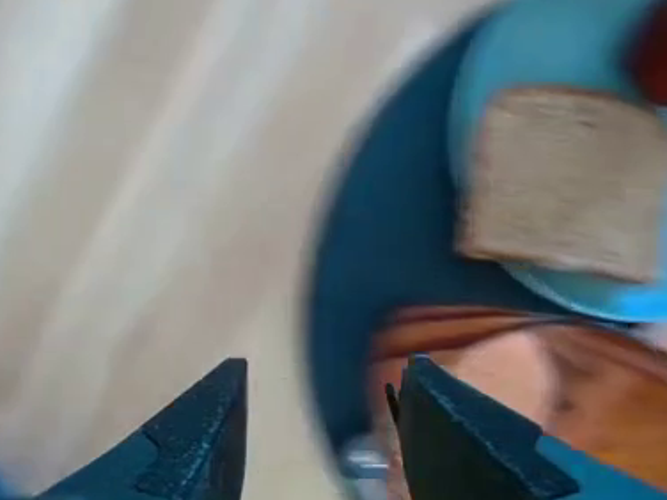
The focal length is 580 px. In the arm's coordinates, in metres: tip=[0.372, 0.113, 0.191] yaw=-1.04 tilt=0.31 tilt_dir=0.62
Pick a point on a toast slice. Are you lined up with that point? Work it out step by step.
Toast slice: pixel (572, 165)
Spot straight below the gripper: (296, 300)
Error right in the picture ≈ 0.132 m
Error up in the picture ≈ 0.067 m
Picture right, in the arm's axes = (cos(yaw), sin(yaw)) = (cos(-1.04), sin(-1.04)) = (0.506, -0.862)
Picture up, in the arm's axes = (-sin(yaw), cos(yaw)) = (0.862, 0.506)
Move = error right * picture right + error up * picture up = 0.132 * (0.506, -0.862) + 0.067 * (0.862, 0.506) = (0.125, -0.080) m
Target = tip + move = (0.372, 0.113) + (0.125, -0.080) = (0.497, 0.033) m
Length of the move = sqrt(0.125^2 + (-0.080)^2) = 0.148 m
Lined up (within 0.02 m)? 0.148 >= 0.02, so no
